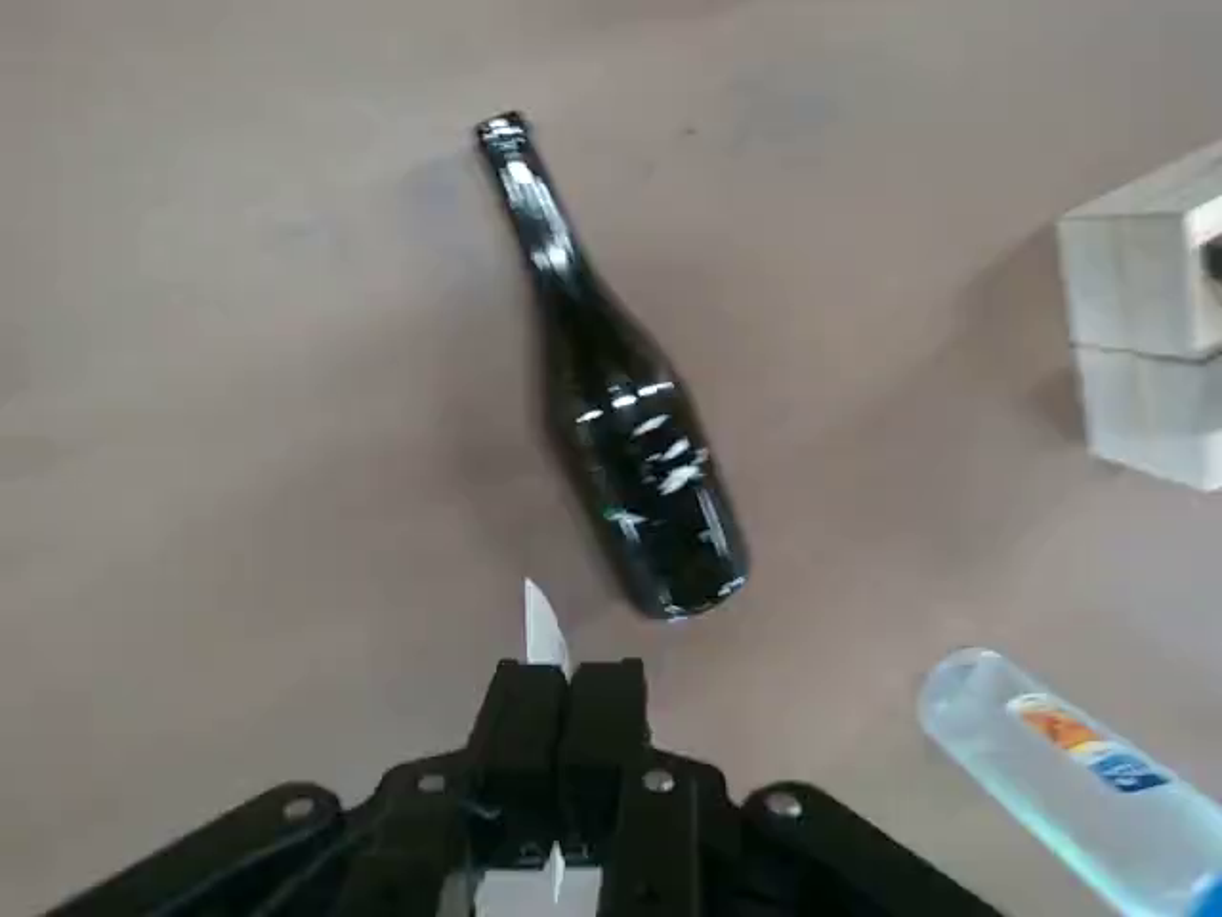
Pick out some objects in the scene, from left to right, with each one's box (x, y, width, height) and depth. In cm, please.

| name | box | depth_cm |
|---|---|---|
| dark glass bottle | [475, 113, 273, 506] | 40.0 |
| clear plastic bottle | [918, 648, 304, 269] | 44.0 |

